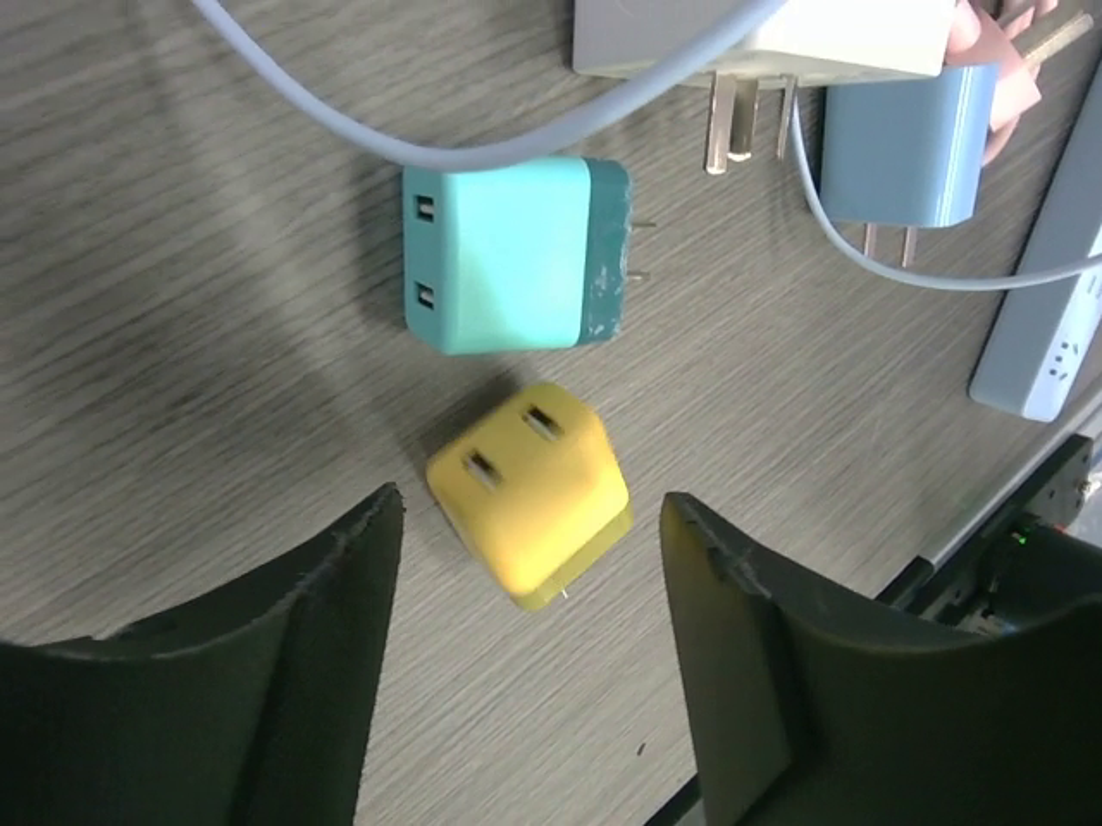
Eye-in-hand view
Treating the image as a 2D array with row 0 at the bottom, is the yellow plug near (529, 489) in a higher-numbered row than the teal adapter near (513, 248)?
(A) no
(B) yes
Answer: A
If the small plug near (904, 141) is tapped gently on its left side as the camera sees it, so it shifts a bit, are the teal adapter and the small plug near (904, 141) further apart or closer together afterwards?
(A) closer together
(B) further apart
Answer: B
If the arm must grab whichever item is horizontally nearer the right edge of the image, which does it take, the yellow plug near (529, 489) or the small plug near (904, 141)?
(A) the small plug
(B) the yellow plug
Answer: A
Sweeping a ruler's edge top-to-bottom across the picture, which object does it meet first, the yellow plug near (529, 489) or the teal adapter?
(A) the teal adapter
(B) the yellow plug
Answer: A
